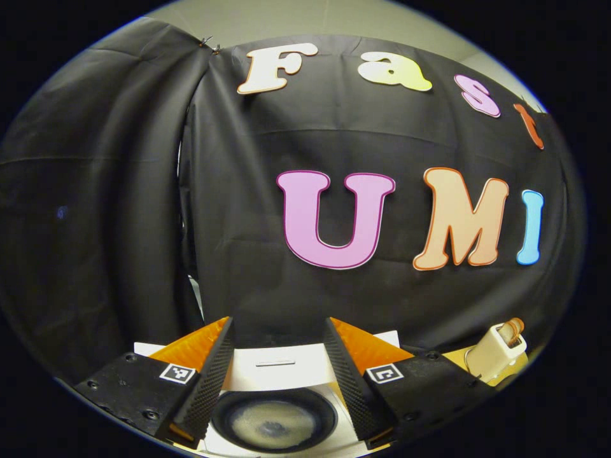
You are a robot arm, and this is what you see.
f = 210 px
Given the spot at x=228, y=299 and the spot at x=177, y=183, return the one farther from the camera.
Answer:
The spot at x=228, y=299.
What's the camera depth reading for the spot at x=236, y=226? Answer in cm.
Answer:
54.5 cm.
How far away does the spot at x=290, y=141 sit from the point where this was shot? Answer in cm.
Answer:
51.9 cm.
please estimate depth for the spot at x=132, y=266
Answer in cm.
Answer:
36.6 cm.
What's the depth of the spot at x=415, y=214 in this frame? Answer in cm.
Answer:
48.3 cm.
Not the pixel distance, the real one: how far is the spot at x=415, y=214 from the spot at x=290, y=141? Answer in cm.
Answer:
40.5 cm.
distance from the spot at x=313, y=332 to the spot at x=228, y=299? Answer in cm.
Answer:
31.1 cm.
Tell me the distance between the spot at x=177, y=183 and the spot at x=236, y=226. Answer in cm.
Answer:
23.1 cm.
